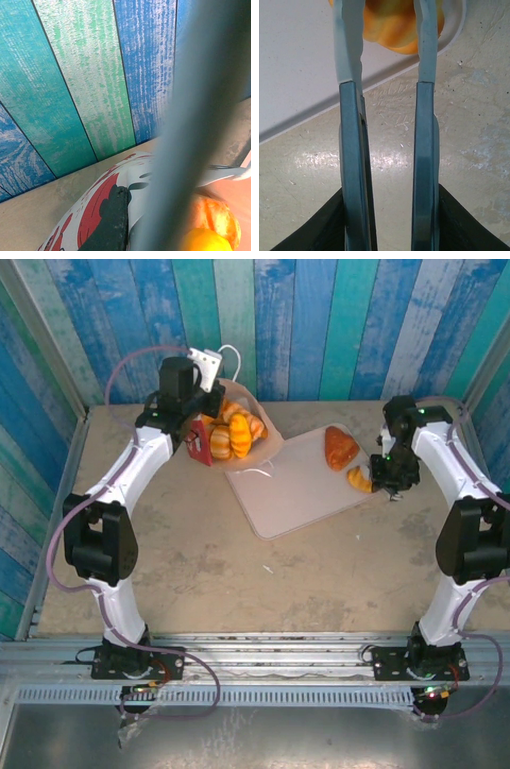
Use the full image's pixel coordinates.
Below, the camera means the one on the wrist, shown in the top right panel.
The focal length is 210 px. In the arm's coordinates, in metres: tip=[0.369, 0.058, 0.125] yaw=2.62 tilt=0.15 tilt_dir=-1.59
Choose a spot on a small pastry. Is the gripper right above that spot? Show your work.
Small pastry: pixel (391, 28)
Going straight down, the gripper lands at: (400, 116)
Gap right in the image: about -0.004 m
Gap up in the image: about 0.076 m
Image right, in the arm's axes = (cos(yaw), sin(yaw)) = (cos(2.62), sin(2.62)) = (-0.867, 0.498)
Image up, in the arm's axes = (-sin(yaw), cos(yaw)) = (-0.498, -0.867)
Move = gap right * image right + gap up * image up = -0.004 * (-0.867, 0.498) + 0.076 * (-0.498, -0.867) = (-0.034, -0.068) m
Goal = tip + move = (0.369, 0.058) + (-0.034, -0.068) = (0.335, -0.010) m
Distance to move = sqrt((-0.034)^2 + (-0.068)^2) = 0.076 m
Lined up (within 0.02 m)? 0.076 >= 0.02, so no
